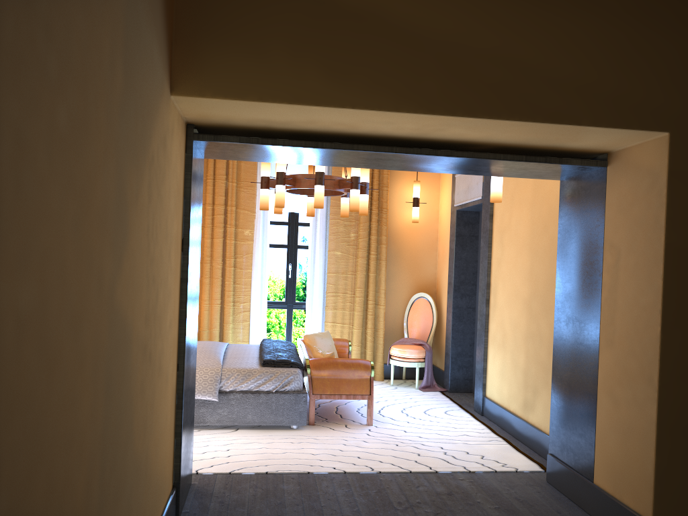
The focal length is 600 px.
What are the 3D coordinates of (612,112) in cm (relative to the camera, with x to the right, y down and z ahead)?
(135, -80, 301)

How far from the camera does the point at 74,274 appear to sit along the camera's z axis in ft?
4.76

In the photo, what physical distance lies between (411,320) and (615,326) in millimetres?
4248

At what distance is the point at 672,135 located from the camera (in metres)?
3.05

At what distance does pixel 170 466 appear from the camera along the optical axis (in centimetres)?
319

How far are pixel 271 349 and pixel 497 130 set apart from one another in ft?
11.2

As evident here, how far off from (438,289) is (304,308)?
1.78 meters

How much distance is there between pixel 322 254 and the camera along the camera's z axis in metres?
7.48

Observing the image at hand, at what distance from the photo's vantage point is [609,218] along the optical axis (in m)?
3.56

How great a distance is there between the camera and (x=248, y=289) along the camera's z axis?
738 centimetres

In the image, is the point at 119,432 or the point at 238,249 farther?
the point at 238,249

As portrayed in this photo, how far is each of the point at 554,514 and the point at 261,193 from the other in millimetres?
3636

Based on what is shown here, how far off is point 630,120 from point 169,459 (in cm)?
295

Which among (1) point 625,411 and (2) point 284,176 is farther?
(2) point 284,176

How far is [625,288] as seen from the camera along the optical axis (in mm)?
3372

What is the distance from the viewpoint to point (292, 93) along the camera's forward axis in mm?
2796

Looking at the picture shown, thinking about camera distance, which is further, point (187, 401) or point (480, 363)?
point (480, 363)

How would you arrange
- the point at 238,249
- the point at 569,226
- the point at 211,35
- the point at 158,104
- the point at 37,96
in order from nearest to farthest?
the point at 37,96 → the point at 158,104 → the point at 211,35 → the point at 569,226 → the point at 238,249

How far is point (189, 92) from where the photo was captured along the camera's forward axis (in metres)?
2.73

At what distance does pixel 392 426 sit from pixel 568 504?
1893 millimetres

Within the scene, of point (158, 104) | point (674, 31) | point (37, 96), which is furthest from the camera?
point (674, 31)

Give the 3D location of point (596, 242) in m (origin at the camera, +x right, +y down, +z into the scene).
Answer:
(1.56, -0.17, 3.67)

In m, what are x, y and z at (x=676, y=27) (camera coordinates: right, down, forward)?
(1.70, -1.24, 3.04)
